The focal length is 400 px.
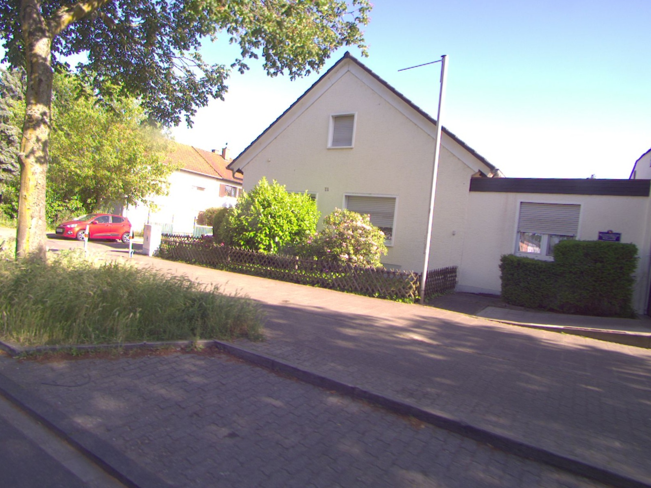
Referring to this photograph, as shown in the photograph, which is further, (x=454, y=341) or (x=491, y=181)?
(x=491, y=181)

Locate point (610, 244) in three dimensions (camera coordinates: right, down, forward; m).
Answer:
(5.80, 0.01, 8.08)

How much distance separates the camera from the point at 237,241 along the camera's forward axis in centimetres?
1191

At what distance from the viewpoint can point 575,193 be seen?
9.71 meters

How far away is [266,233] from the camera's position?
1163 cm

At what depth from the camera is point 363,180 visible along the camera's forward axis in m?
12.8

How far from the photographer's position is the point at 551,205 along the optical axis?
1009 cm

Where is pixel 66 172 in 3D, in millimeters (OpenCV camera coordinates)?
(-16188, -4301, 25538)

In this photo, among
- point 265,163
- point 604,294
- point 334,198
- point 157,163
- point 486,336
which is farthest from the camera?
point 157,163

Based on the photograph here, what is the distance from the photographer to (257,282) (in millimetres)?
10192

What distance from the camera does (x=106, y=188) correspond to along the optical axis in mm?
25132

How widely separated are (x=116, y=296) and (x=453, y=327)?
528 cm

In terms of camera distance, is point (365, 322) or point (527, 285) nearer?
point (365, 322)

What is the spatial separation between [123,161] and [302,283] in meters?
18.0

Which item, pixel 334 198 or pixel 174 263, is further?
pixel 334 198

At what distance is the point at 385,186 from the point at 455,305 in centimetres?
480

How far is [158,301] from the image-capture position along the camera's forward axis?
17.5 feet

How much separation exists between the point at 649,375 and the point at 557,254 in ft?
12.5

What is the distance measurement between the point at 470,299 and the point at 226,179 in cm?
3219

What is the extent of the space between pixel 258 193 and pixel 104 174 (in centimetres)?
1511

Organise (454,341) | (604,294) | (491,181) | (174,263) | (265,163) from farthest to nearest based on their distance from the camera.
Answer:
(265,163)
(174,263)
(491,181)
(604,294)
(454,341)

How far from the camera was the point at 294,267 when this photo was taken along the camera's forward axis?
34.7 ft

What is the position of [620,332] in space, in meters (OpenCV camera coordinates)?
(5.02, 1.44, 6.72)
